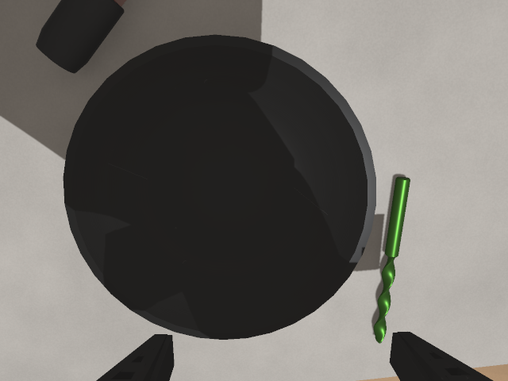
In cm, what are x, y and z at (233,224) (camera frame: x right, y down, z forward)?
(-0.9, 1.4, 12.9)

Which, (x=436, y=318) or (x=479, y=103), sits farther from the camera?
(x=436, y=318)

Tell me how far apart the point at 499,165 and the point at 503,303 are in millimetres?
66

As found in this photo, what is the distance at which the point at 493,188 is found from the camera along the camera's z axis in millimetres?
128

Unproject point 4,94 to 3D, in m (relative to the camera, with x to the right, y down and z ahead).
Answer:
(-0.101, -0.039, 0.122)

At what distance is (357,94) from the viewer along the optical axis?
121mm

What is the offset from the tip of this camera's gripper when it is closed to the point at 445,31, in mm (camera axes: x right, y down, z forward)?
(64, -110, 21)

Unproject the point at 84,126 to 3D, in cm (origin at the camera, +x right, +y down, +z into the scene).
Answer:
(-5.6, -2.1, 10.0)

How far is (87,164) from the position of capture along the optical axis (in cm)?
10.8

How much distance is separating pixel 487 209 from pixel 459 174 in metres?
0.021

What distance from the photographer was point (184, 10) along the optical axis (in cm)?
11.5

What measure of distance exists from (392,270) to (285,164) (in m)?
0.067

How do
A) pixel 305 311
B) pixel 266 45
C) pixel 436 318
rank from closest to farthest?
pixel 266 45
pixel 305 311
pixel 436 318

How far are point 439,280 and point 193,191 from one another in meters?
0.118

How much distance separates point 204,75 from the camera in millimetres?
106

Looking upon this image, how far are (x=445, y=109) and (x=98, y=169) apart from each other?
0.137 m

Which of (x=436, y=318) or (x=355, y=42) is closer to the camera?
(x=355, y=42)

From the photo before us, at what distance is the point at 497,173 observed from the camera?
0.127m

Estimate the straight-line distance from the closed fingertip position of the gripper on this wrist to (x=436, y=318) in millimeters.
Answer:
92

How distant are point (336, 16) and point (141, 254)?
12.1 centimetres

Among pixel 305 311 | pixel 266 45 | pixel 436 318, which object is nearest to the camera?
pixel 266 45

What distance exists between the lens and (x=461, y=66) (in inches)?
4.65

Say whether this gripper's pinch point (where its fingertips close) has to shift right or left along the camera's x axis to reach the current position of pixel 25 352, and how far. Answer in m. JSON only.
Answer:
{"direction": "left", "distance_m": 0.122}

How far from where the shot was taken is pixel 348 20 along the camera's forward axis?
11.5cm

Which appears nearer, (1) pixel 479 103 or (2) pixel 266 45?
(2) pixel 266 45

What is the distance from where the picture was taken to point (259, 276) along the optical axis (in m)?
0.129
